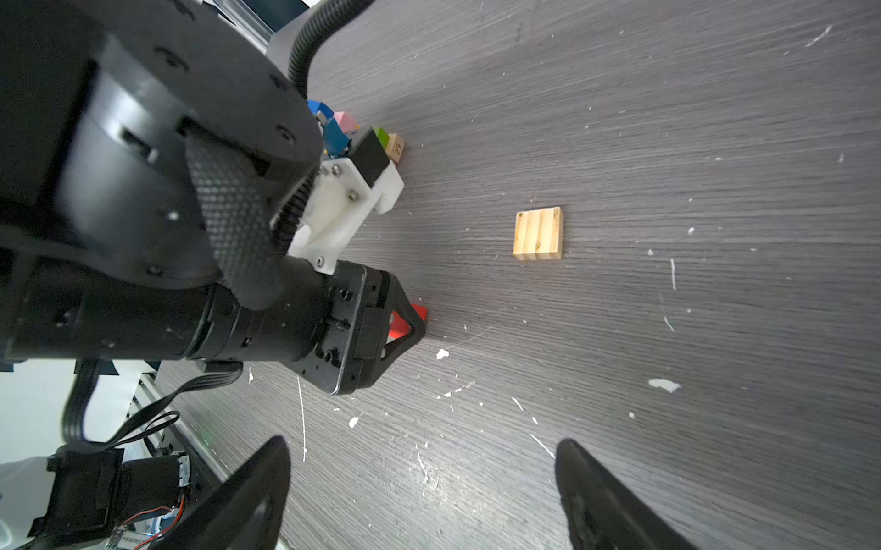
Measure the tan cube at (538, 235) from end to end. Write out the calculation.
Real size ≈ 3.2 cm
Opposite edges: (538, 209), (538, 259)
Size in pixels = 259 − 209 = 50 px
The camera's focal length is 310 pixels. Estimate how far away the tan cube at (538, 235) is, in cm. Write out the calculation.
Distance from the camera = focal length × real size ÷ size in pixels = 310 × 3.2 ÷ 50 = 19.8 cm
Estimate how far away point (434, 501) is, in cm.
21.6
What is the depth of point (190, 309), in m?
0.12
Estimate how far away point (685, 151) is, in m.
0.18
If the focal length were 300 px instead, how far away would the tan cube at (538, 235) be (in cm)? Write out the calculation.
Distance from the camera = focal length × real size ÷ size in pixels = 300 × 3.2 ÷ 50 = 19.2 cm
